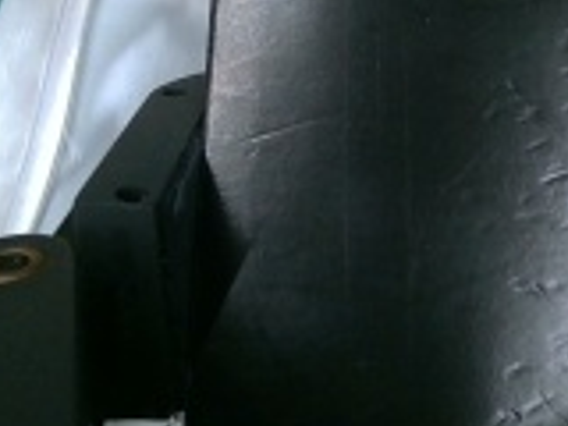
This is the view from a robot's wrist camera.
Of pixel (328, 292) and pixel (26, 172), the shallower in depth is pixel (328, 292).
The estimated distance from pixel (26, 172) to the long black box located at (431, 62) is 144mm.
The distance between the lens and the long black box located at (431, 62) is 87mm.
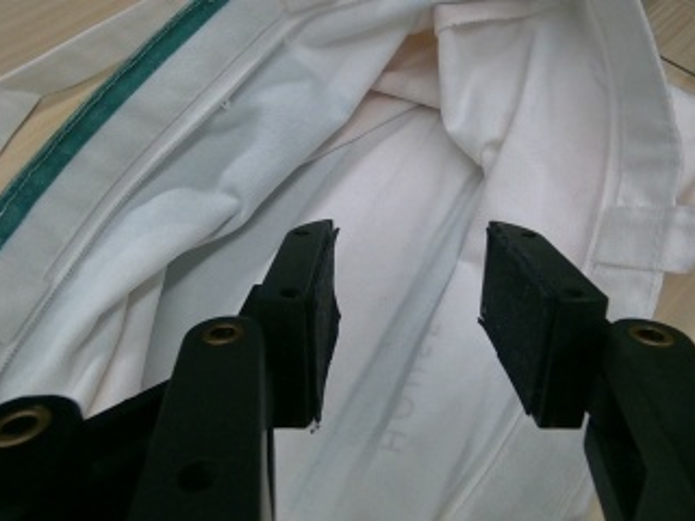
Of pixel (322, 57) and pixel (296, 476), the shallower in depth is pixel (296, 476).
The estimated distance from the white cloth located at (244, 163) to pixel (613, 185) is 155mm.
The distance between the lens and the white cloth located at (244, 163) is 213mm.
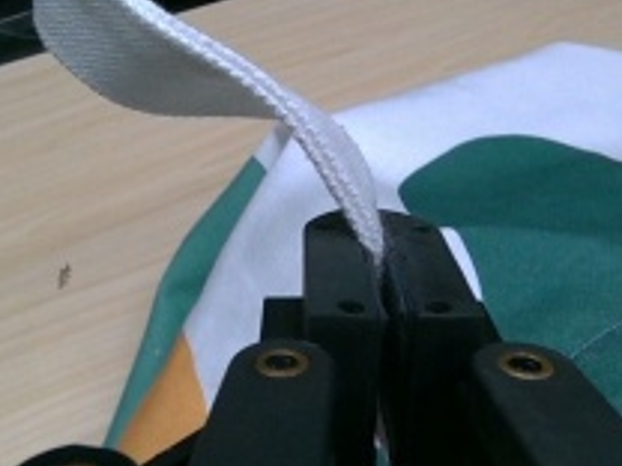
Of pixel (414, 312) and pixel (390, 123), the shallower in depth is pixel (414, 312).
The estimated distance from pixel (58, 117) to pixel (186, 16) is 141mm.
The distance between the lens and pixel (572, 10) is 487mm.
